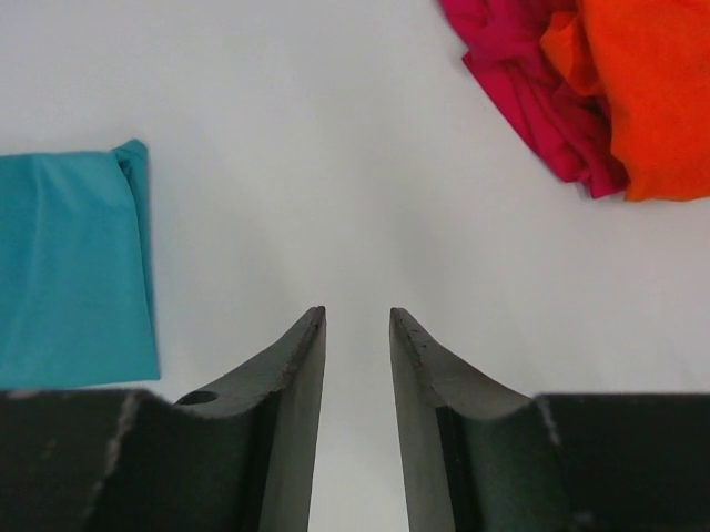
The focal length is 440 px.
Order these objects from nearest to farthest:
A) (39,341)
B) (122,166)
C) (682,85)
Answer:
(682,85) < (39,341) < (122,166)

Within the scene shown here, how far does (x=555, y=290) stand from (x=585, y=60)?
0.182 m

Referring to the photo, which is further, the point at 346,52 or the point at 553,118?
the point at 346,52

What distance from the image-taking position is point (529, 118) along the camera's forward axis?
1.230 feet

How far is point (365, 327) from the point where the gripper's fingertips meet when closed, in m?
0.222

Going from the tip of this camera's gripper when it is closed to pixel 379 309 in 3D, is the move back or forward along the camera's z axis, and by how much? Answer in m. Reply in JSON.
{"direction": "forward", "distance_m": 0.220}

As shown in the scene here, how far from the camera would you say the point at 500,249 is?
1.228 feet

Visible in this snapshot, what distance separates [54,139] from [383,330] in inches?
13.59

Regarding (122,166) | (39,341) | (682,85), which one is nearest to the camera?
(682,85)

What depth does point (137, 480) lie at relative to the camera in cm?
3.8

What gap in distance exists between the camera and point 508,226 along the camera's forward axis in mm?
377

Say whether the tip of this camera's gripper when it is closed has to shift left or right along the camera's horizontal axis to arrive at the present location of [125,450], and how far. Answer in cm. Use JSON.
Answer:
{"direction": "left", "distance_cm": 1.8}

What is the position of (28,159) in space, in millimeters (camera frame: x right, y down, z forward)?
(-284, -89, 381)

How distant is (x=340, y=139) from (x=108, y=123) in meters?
0.214

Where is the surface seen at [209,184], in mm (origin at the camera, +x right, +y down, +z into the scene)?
(-129, -69, 390)

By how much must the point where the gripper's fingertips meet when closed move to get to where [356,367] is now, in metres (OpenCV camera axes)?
(0.004, 0.071, 0.213)

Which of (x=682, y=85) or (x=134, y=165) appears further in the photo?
(x=134, y=165)

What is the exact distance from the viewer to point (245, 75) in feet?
1.334

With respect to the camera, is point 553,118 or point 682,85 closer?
point 682,85

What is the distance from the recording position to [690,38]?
30.2cm

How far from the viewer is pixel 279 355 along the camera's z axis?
0.101 metres

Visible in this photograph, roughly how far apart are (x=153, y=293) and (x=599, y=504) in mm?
394

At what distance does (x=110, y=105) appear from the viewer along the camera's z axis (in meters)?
0.405

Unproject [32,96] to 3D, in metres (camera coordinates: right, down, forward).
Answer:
(-0.300, -0.154, 0.409)

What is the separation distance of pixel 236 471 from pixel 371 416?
1.043ft

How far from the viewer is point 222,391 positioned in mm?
78

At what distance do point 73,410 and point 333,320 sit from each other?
0.337 metres
